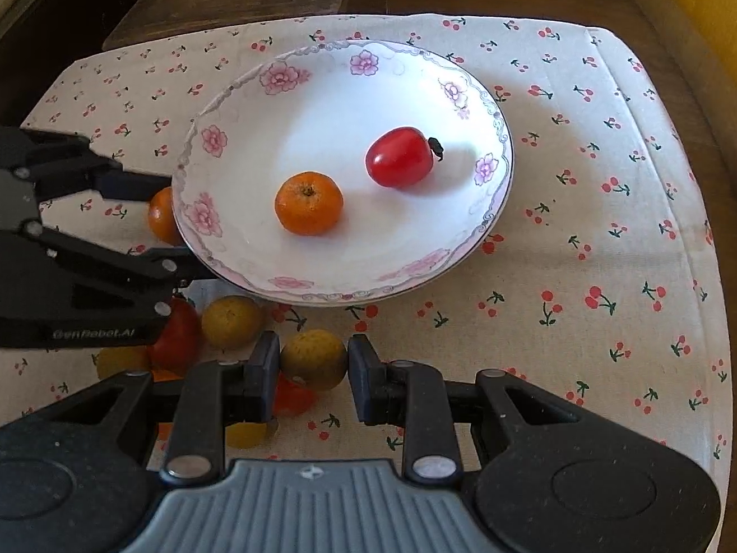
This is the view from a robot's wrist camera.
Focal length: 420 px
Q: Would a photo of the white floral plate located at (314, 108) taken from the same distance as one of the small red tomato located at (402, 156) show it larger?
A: Yes
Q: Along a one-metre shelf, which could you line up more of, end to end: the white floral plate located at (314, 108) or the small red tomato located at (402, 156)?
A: The small red tomato
